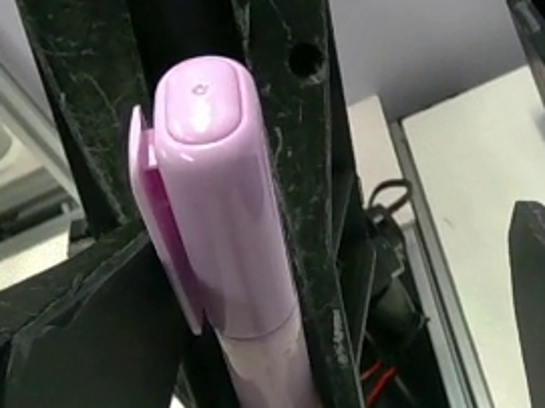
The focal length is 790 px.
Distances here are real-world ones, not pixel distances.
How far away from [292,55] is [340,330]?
0.06 m

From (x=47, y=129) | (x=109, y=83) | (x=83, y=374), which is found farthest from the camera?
(x=47, y=129)

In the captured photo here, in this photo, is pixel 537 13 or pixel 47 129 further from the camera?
pixel 47 129

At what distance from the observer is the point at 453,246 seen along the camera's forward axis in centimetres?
64.6

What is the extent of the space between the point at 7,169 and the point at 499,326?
2.498 ft

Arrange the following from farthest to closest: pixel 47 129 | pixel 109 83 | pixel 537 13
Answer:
pixel 47 129 → pixel 537 13 → pixel 109 83

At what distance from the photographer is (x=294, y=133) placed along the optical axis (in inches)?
6.51

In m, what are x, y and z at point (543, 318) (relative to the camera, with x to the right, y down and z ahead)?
(0.041, 0.017, 0.117)

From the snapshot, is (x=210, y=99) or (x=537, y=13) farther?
(x=537, y=13)

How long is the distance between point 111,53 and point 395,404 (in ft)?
1.49

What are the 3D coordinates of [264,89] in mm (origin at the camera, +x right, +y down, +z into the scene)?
(-1, -24, 167)

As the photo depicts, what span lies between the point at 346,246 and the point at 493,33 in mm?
637

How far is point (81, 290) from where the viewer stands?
0.342 feet

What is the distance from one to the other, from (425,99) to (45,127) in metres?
0.39

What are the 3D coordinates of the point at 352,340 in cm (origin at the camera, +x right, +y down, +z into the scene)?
(1.9, 3.1, 18.4)

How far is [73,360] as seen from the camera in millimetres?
99

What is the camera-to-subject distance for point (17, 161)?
1122 millimetres

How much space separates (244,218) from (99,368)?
2.7cm

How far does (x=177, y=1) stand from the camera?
0.17 m

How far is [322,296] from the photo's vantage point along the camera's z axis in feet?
0.52

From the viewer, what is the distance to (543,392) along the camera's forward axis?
0.12 m

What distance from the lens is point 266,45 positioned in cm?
16.8

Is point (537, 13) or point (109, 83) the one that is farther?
point (537, 13)
